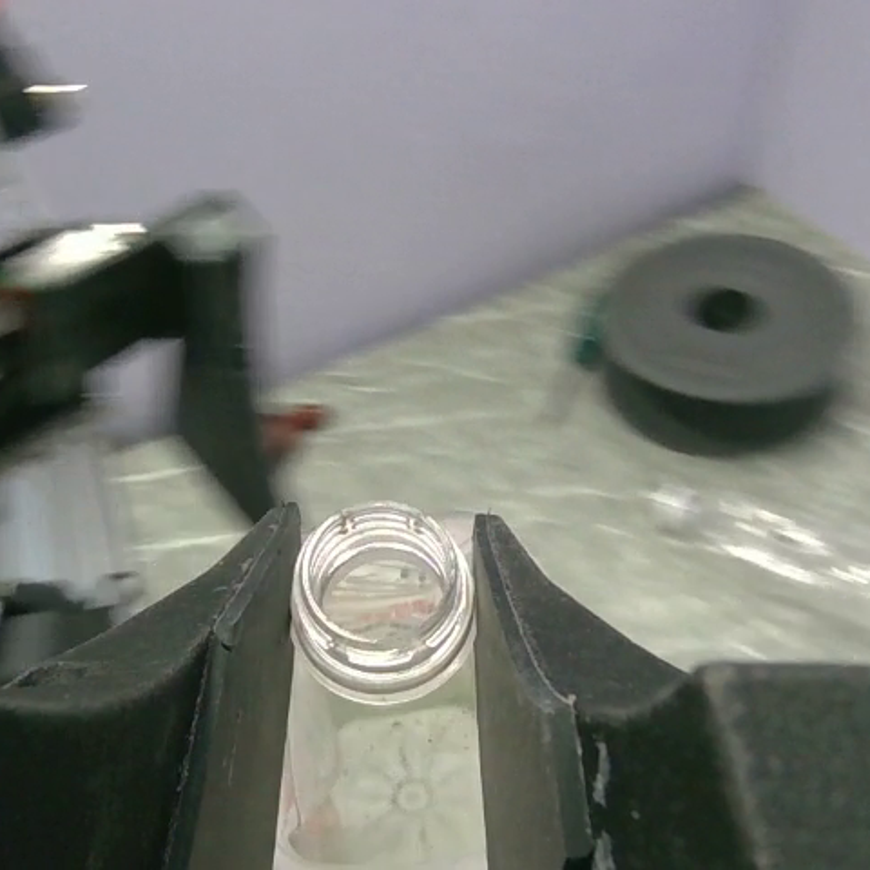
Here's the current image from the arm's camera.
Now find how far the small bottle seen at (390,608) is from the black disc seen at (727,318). About 0.557 metres.
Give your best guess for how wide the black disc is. About 0.170 metres.
